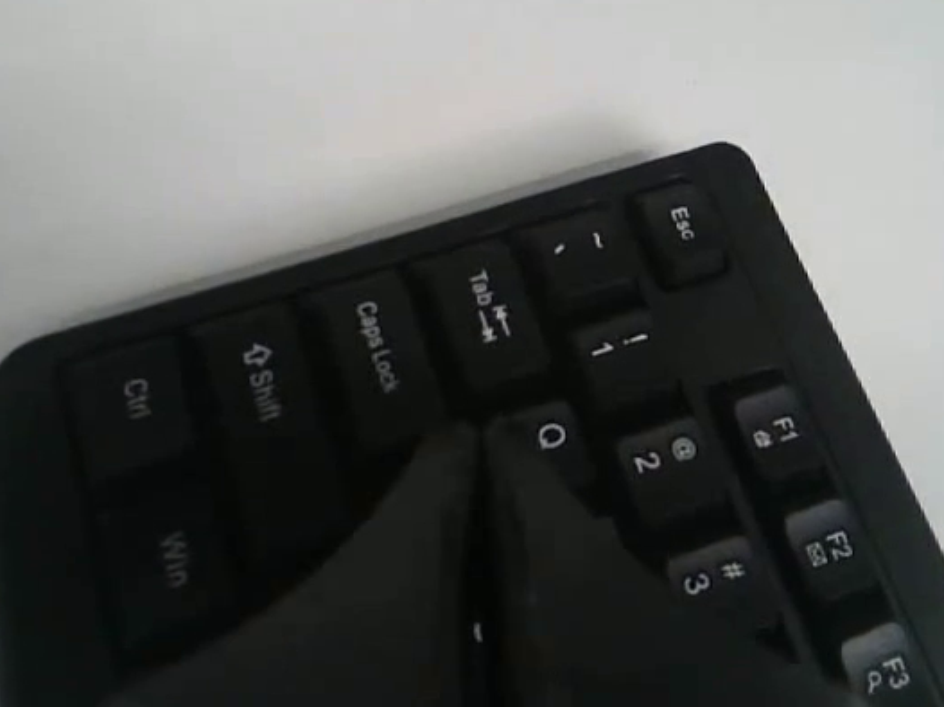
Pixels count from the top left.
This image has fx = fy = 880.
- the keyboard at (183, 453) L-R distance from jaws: 4 centimetres to the left
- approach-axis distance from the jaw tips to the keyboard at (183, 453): 2 centimetres
